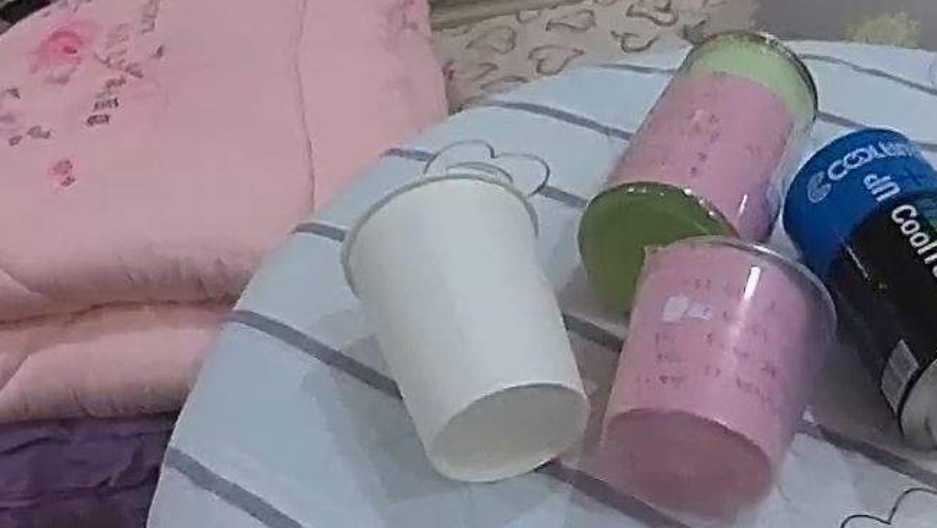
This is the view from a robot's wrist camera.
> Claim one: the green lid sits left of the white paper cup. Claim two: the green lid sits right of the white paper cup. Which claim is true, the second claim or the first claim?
The second claim.
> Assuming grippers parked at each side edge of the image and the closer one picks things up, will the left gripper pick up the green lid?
No.
